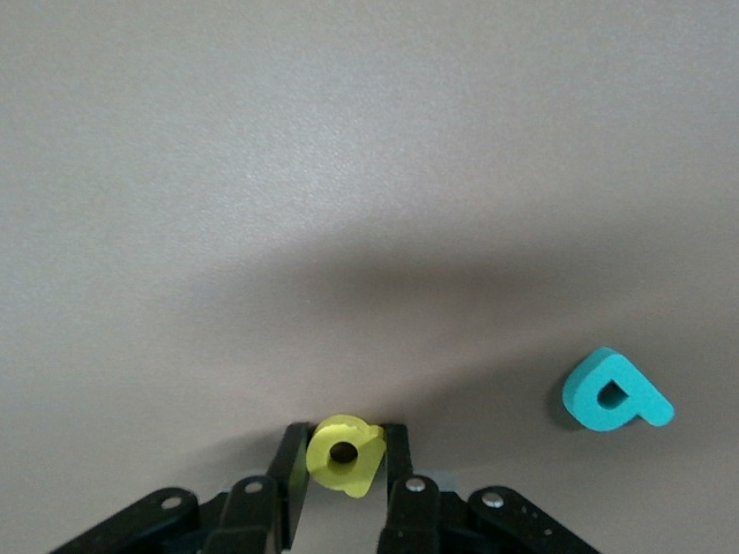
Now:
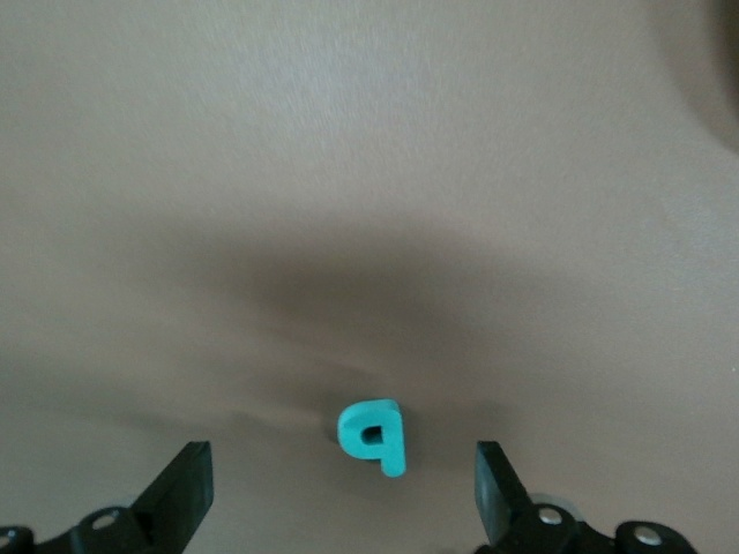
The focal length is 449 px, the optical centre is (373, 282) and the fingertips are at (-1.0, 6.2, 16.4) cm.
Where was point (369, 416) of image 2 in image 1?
[593, 377]
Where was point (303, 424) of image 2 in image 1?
[525, 426]
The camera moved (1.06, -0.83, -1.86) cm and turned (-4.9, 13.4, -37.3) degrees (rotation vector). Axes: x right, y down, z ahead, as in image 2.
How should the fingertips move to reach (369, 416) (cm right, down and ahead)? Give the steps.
Same point in image 1: (593, 377)
Lens distortion: small
Without the rotation = (593, 377) rotated by (4.9, -13.4, 37.3) degrees = (398, 408)
Shift in x = 398 - 369 = 29 px
Pixels from centre = 398 - 373 = 25 px
Depth = (focal length * move right - pixels from centre * move ahead) / shift = (449 * 1.06 - 25 * (-1.86)) / 29 = (475.94 - (-46.5)) / 29 = 522.44 / 29 = 18.0 cm
Right of the camera = (x - centre x) * depth / focal length = (369 - 373) * 18.0 / 449 = -0.2 cm
Down from the camera = (y - centre y) * depth / focal length = (416 - 282) * 18.0 / 449 = 5.4 cm
Offset = (right, down, depth) - fingertips = (-0.2, 5.4, 18.0) - (-1.0, 6.2, 16.4) = (0.8, -0.8, 1.6) cm
Between the fingers? no
